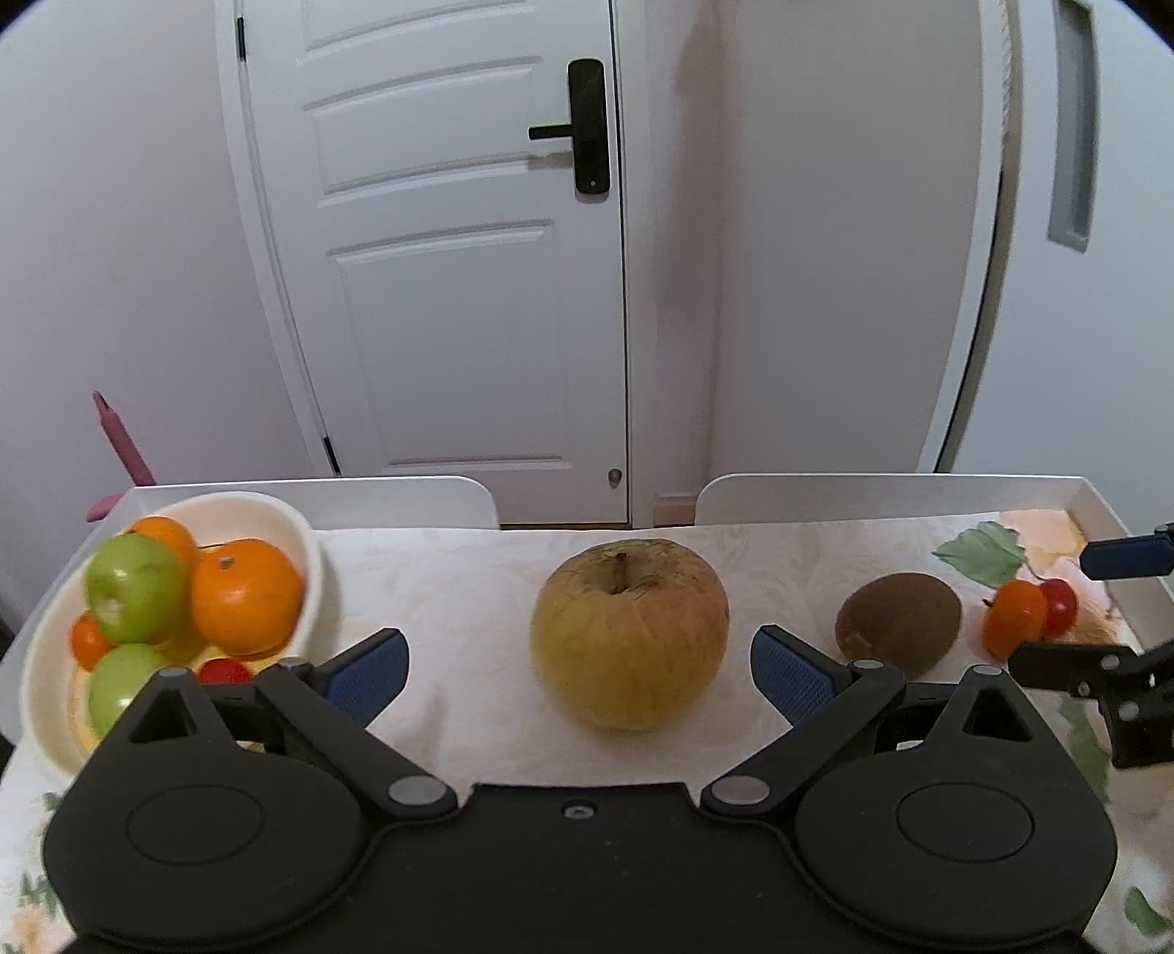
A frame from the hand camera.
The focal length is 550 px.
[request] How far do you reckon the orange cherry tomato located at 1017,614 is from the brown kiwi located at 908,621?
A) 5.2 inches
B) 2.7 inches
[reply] B)
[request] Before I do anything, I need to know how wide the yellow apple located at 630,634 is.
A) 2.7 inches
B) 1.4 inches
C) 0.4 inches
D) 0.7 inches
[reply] A)
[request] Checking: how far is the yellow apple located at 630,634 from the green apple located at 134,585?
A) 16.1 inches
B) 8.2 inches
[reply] B)
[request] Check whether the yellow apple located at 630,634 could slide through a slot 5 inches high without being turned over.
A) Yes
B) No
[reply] A)
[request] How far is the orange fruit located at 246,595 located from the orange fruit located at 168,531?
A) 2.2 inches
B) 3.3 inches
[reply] B)
